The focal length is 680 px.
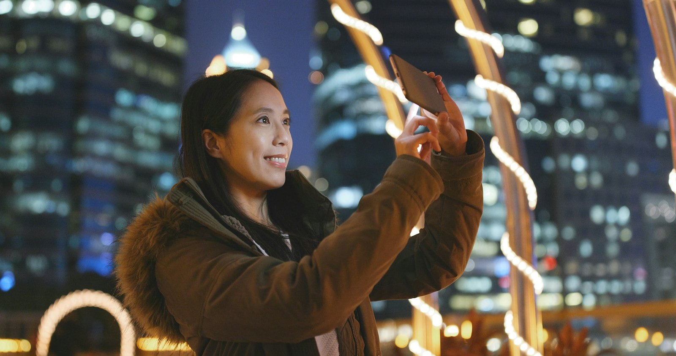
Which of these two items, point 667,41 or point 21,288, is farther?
point 21,288

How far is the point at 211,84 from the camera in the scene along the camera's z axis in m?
2.05

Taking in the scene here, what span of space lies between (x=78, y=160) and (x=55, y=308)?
66786 millimetres

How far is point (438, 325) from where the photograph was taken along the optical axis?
5.14 meters

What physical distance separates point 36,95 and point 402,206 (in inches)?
3040

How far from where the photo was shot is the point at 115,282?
6.70 ft

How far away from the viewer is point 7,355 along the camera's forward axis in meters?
8.66

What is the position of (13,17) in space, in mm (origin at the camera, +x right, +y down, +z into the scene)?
(-35901, -17775, 75062)

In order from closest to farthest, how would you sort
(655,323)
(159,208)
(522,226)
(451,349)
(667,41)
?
(159,208), (667,41), (522,226), (451,349), (655,323)

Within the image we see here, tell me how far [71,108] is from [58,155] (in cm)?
583

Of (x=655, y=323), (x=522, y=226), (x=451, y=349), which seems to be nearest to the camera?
(x=522, y=226)

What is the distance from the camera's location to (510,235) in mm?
4422

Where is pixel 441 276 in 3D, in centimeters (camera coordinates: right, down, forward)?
(31, 29, 202)

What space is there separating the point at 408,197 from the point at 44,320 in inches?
322

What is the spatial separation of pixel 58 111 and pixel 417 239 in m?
76.0

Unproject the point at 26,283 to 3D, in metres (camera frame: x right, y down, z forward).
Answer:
(-30.37, 10.29, 66.25)

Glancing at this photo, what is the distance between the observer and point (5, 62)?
72750 millimetres

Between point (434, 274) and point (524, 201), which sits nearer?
point (434, 274)

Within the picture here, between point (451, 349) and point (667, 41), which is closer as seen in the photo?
point (667, 41)

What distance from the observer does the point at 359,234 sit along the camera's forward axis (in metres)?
1.43

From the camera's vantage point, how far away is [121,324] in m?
6.37

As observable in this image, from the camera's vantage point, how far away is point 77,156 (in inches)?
2788

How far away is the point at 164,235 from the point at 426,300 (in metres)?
3.74
